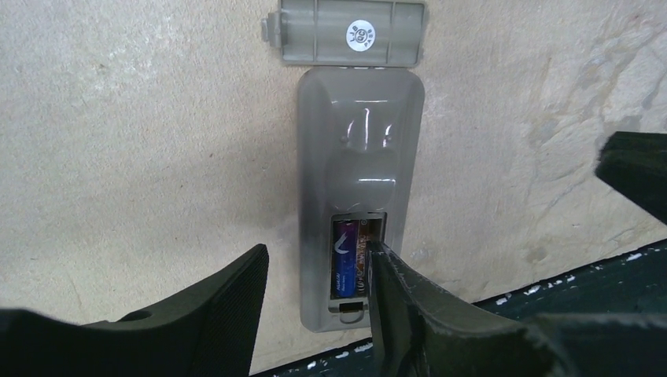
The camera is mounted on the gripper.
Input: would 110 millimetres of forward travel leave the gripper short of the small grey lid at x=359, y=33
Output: nope
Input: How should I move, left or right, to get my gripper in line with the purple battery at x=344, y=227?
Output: right
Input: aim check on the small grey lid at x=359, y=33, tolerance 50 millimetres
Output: nope
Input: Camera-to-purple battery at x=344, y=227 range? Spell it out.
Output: one hundred forty-five millimetres
